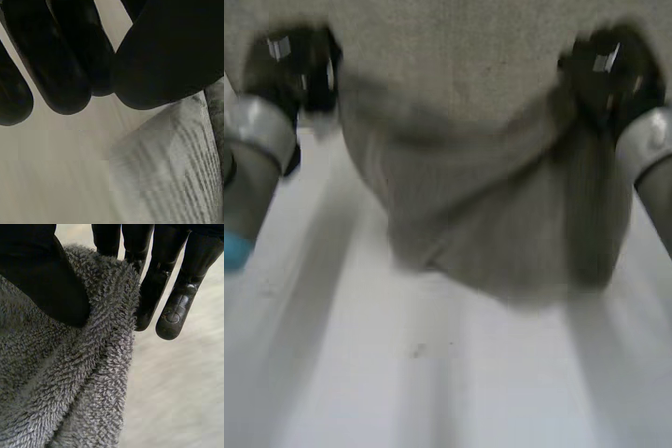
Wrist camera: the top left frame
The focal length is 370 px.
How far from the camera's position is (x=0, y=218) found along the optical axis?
557 mm

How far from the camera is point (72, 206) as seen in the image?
0.581 metres

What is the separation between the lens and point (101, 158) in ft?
1.978

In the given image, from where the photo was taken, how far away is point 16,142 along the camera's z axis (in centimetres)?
58.0

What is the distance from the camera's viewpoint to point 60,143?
1.946 ft

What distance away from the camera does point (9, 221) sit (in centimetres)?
55.9

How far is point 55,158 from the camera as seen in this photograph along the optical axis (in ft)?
1.929

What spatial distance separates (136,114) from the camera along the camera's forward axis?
629mm
